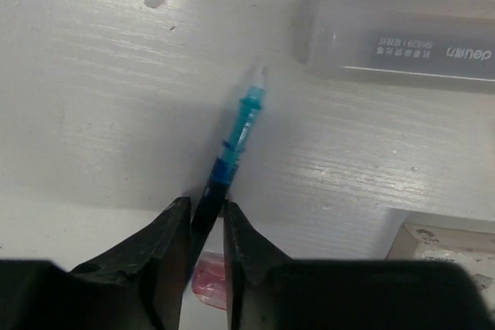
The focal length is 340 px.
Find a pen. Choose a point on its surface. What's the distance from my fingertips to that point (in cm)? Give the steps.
Where the fingertips would meet: pixel (204, 207), depth ≈ 14.9 cm
Pen: pixel (227, 164), depth ≈ 13.8 cm
Forward = object depth - fingertip depth = 13.8 - 14.9 = -1.1 cm
Right of the fingertips ≈ 1.0 cm
Down from the fingertips ≈ -1.9 cm
Distance = √(forward² + right² + down²) = √((-1.1)² + 1.0² + (-1.9)²) = 2.4 cm
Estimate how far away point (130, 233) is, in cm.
15.8
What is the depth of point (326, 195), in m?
0.147
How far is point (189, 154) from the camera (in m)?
0.140
